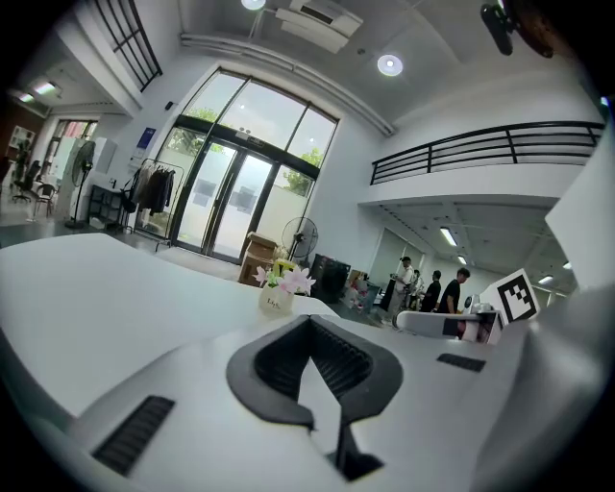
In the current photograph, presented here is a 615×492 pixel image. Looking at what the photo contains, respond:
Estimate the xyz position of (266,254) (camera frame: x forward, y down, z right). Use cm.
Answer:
(264.1, 15.8, -76.9)

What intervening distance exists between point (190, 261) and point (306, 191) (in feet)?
9.204

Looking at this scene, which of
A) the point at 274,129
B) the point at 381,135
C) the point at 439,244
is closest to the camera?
the point at 274,129

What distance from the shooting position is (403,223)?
424.4 centimetres

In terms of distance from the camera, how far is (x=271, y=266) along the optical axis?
2.396 meters

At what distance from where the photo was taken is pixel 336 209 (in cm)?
331.3

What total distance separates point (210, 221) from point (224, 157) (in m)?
1.388

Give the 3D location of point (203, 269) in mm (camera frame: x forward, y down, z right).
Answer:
(2153, 407, -1784)

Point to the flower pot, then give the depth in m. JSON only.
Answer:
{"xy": [277, 293], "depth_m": 0.420}

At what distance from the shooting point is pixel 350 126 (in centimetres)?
314.4

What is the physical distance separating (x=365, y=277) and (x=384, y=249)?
3.703 ft

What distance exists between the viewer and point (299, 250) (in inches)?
123.72

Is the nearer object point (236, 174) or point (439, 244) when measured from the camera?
point (236, 174)

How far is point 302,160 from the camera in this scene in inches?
121.52

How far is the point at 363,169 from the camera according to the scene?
3.441 m

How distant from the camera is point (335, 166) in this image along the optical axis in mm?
3159

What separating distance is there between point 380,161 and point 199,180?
4.295 metres

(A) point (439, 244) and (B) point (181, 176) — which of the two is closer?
(B) point (181, 176)
